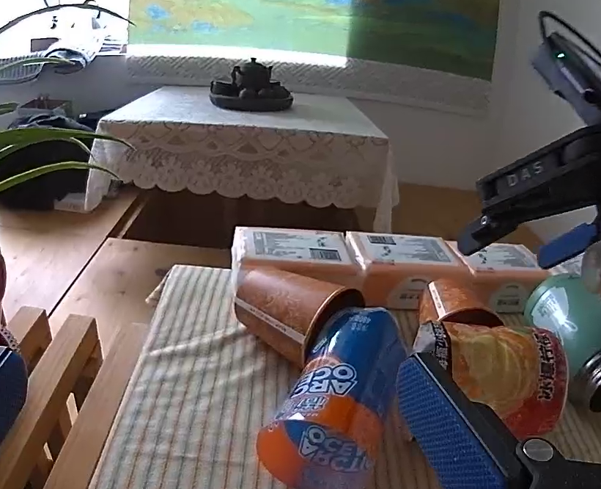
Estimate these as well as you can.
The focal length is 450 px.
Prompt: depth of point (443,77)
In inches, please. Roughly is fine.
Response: 66 inches

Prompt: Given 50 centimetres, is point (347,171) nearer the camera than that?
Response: Nope

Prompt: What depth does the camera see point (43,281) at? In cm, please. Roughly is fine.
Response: 90 centimetres

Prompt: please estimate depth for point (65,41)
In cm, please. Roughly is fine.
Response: 152 centimetres

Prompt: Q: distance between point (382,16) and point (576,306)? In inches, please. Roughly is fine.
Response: 61 inches

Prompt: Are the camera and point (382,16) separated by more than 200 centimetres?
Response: Nope

